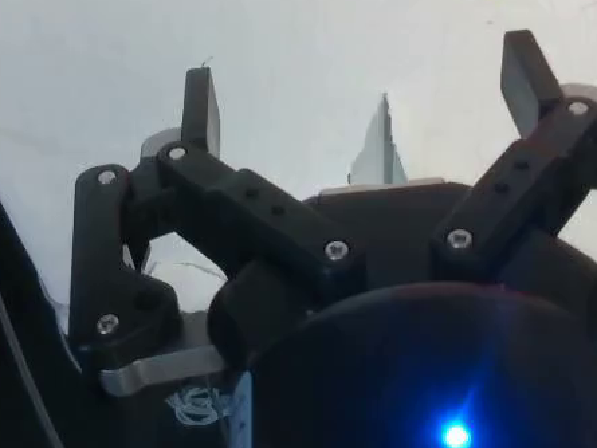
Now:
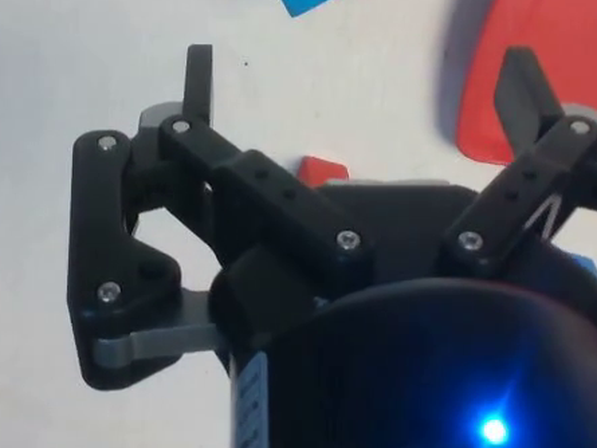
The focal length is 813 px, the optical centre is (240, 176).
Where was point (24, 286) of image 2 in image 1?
[9, 52]
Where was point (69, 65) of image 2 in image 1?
out of view
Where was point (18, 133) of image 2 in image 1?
out of view
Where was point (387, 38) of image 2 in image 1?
out of view
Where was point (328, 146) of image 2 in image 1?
out of view
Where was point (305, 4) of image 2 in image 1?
out of view
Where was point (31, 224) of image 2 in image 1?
out of view
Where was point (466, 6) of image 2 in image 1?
out of view
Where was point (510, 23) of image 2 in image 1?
out of view
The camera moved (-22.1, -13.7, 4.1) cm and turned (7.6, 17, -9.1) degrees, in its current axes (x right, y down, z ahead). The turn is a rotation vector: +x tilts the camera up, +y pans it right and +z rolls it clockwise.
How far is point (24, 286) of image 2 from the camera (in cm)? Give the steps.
Match in image 1: (9, 52)
Lens distortion: small
Corrected for the turn = (9, 52) rotated by (-7.6, -17, 9.1) degrees = (-260, 92)
Disparity in x = -260 - 24 = -284 px
Pixels from centre = -260 - 240 = -500 px
Depth = (focal length * move right - pixels from centre * move ahead) / disparity = (813 * (-22.1) - (-500) * 4.1) / (-284) = (-17967.3 - (-2050)) / (-284) = -15917.3 / (-284) = 56.0 cm
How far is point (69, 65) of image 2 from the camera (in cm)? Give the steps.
Match in image 1: out of view, so can't triangulate
Depth ~ 45.4 cm
